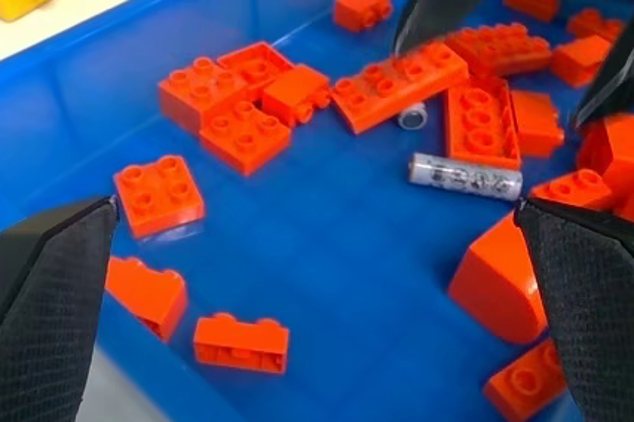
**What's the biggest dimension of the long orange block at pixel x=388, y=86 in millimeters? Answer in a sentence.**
At full length, the long orange block at pixel x=388, y=86 measures close to 61 mm.

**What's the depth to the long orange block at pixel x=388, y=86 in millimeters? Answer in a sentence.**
From the lens, the long orange block at pixel x=388, y=86 is about 277 mm away.

